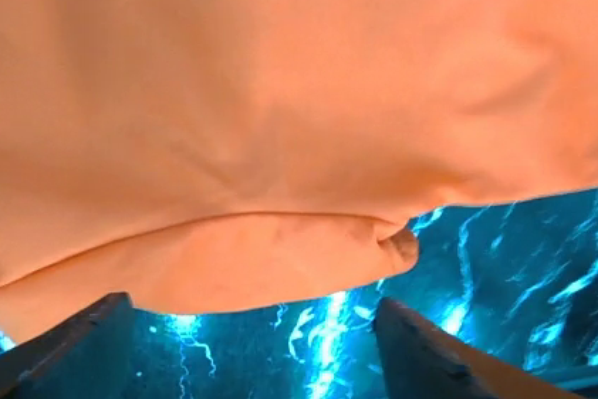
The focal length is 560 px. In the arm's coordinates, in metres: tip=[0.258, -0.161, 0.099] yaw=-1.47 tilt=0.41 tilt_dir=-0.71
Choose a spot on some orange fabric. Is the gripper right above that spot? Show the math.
Orange fabric: at (195, 100)
Going straight down, the gripper lands at: (200, 183)
Gap right in the image ≈ 0.002 m
Gap up in the image ≈ 0.027 m
Image right, in the arm's axes = (cos(yaw), sin(yaw)) = (cos(-1.47), sin(-1.47)) = (0.101, -0.995)
Image up, in the arm's axes = (-sin(yaw), cos(yaw)) = (0.995, 0.101)
Move = gap right * image right + gap up * image up = 0.002 * (0.101, -0.995) + 0.027 * (0.995, 0.101) = (0.027, 0.001) m
Target = tip + move = (0.258, -0.161) + (0.027, 0.001) = (0.285, -0.160) m
Distance to move = sqrt(0.027^2 + 0.001^2) = 0.027 m
Lined up (within 0.02 m)? 0.027 >= 0.02, so no
